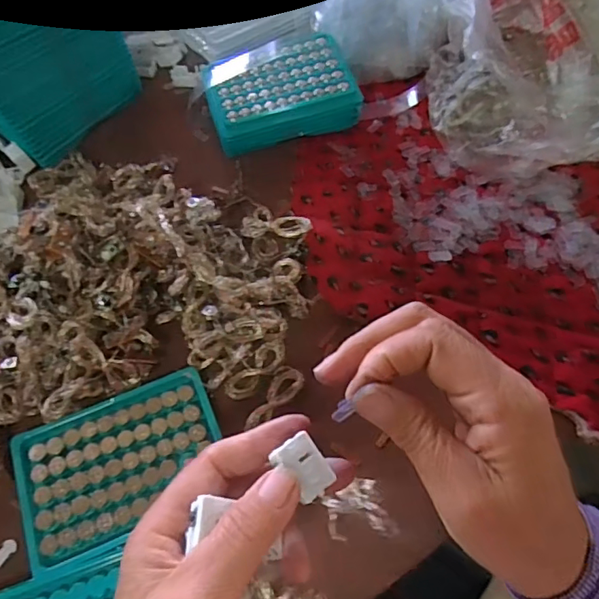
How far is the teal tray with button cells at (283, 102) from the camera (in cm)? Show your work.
Opposite edges: (209, 109), (353, 75)
Physical size ≈ 14.0 cm
Size in pixels = √((353 - 209)² + (109 - 75)²) = 148 px
Focal length ≈ 520 px
Distance = focal length · physical size / size in pixels = 520 · 14.0 / 148 = 49.2 cm
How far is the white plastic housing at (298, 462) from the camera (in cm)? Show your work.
Opposite edges: (283, 442), (322, 496)
Physical size ≈ 3.0 cm
Size in pixels = √((322 - 283)² + (496 - 442)²) = 67 px
Distance = focal length · physical size / size in pixels = 520 · 3.0 / 67 = 23.3 cm
